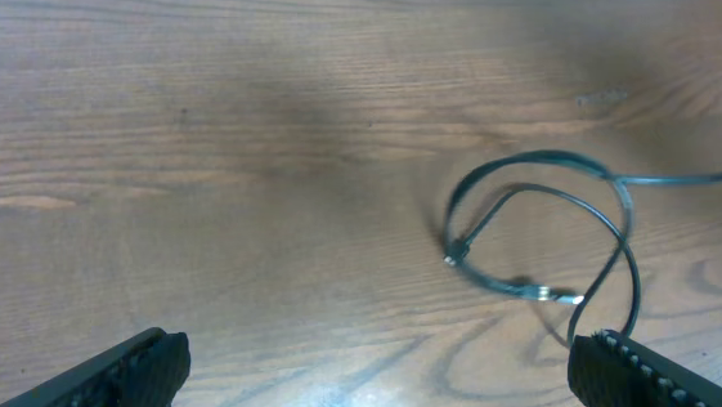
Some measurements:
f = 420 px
**Question:** Are the camera and pixel (48, 254) separated by more than 200 millimeters? Return a boolean.
**Answer:** true

**Question:** Roughly how far is pixel (314, 84) from pixel (48, 254) in the actual scene? Reply in plain English.
**Answer:** That's roughly 292 millimeters.

**Question:** What's the camera's distance to pixel (245, 241)? Reply in plain English.
**Answer:** Close to 394 millimeters.

**Question:** From where this photo was taken, how far away is pixel (222, 287)? Reply in plain English.
**Answer:** Close to 378 millimeters.

**Question:** Depth estimate for pixel (430, 189), please. Reply in plain English.
**Answer:** I'd say 441 millimeters.

**Question:** I'd like to know the distance between pixel (430, 189) and pixel (376, 95). Reply in plain English.
**Answer:** They're about 123 millimeters apart.

**Question:** Compute the norm of the vector from pixel (222, 287) to pixel (380, 184). Reply in plain English.
**Answer:** I'd say 181 millimeters.

**Question:** So how far away from us is pixel (380, 184) in this picture? Reply in plain English.
**Answer:** I'd estimate 434 millimeters.

